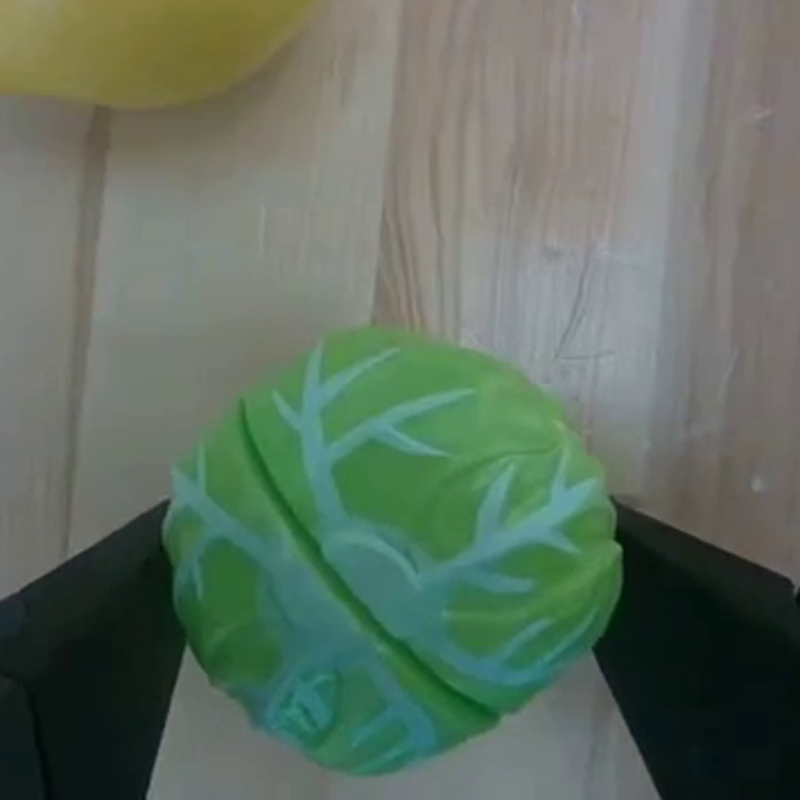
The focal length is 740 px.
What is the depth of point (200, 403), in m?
0.115
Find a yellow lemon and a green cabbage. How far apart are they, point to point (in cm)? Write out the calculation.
Yellow lemon: pixel (111, 39), depth ≈ 8.8 cm
Green cabbage: pixel (394, 548), depth ≈ 7.5 cm
Difference in the image plane ≈ 6.7 cm
Depth difference = 8.8 - 7.5 = 1.3 cm
Straight-line distance = √(difference in the image plane² + depth difference²) = √(6.7² + 1.3²) = 6.8 cm
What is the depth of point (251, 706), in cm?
8.4
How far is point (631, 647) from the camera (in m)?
0.088
